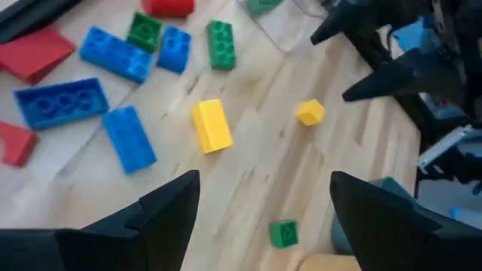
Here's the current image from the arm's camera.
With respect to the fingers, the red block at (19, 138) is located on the left.
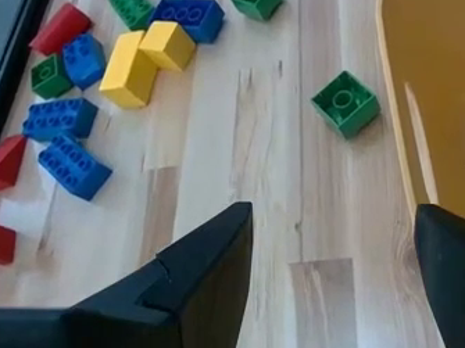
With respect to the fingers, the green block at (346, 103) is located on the right.
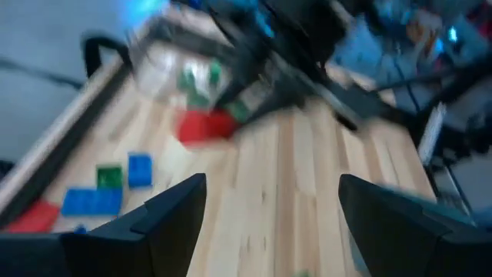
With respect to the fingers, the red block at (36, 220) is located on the left.
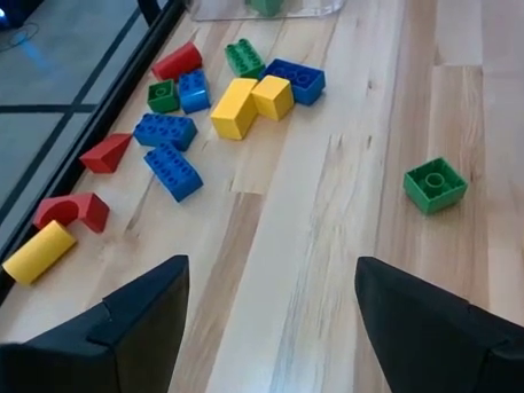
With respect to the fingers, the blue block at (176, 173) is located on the left.
